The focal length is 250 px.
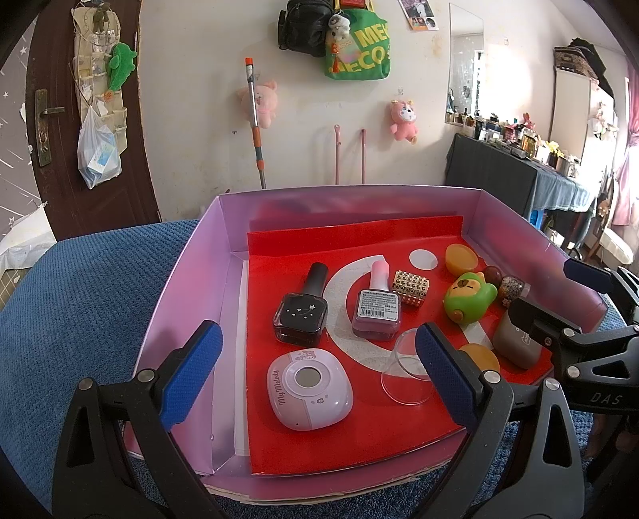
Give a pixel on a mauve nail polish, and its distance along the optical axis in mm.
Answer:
(378, 310), 167 mm

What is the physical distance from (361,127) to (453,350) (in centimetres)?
130.3

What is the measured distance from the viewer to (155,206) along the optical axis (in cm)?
119.8

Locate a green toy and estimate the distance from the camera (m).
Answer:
[469, 298], 0.159 m

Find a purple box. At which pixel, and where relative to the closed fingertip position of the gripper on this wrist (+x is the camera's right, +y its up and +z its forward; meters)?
(184, 280), offset (-0.082, 0.019, 0.005)

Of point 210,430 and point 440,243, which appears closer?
point 210,430

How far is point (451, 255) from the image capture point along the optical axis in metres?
0.220

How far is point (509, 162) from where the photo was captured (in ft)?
2.813

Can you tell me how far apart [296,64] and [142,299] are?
3.949ft

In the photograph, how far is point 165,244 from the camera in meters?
0.269

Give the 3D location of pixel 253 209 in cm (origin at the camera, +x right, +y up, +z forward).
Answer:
(-6.1, 4.3, 22.8)

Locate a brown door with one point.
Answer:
[60,120]

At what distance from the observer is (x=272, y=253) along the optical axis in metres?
0.243

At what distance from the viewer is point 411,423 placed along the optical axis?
114 mm

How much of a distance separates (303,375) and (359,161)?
1307 mm

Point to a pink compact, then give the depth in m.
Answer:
[310, 389], 0.113 m

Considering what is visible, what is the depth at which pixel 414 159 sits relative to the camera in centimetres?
130.9

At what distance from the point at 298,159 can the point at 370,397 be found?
1.244 metres

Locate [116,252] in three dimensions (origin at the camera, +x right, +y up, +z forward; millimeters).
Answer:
(-275, 3, 255)

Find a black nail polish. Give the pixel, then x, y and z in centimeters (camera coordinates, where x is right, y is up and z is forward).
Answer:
[302,315], at (-1.0, -4.1, 16.4)

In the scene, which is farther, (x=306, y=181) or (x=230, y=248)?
(x=306, y=181)

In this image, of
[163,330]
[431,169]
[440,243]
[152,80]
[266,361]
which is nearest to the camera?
[163,330]

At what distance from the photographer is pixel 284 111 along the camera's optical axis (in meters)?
1.059
